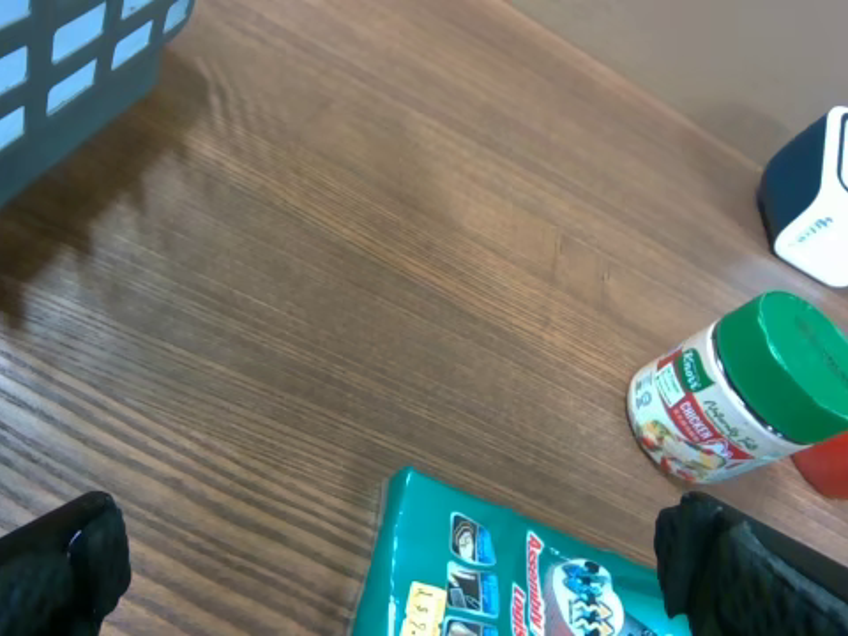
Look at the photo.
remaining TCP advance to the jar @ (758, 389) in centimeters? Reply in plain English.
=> About 13.1 cm.
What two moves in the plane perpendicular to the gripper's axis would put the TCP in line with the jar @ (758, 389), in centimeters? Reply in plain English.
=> The alignment correction needed for the jar @ (758, 389) in the gripper's own frame is 15.0 cm to the right and 5.9 cm down.
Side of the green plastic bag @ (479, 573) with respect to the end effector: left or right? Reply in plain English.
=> Going by the photo, right.
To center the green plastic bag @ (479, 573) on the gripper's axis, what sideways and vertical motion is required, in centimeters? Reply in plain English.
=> Go 2.8 cm to the right and 9.5 cm down.
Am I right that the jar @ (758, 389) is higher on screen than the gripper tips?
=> Yes.
